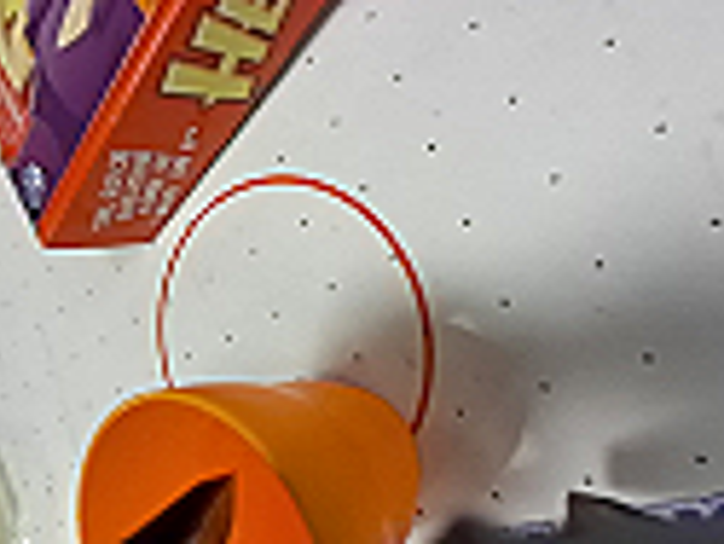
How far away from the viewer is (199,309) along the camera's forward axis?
8.28 inches

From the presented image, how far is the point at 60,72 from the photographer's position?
6.51 inches

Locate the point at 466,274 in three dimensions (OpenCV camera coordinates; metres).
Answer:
(0.030, 0.001, 0.156)

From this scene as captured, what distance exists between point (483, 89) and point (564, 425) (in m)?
0.095

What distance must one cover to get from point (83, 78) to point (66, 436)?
19.1cm

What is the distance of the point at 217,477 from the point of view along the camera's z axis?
0.342ft

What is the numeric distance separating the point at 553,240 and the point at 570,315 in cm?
2.0

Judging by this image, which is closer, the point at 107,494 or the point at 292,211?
the point at 107,494

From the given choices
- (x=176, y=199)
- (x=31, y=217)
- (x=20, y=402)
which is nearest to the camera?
(x=31, y=217)

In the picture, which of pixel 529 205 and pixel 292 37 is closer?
pixel 529 205

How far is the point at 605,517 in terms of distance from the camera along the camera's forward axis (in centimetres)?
8.4

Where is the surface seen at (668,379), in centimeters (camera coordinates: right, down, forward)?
(7.3, 2.6, 13.3)

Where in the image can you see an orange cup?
(251, 465)

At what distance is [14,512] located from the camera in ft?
0.946

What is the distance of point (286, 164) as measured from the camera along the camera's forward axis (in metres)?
0.186

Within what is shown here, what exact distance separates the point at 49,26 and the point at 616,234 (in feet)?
0.610

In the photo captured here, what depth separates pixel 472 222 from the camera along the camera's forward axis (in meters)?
0.155

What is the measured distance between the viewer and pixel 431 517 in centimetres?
16.4
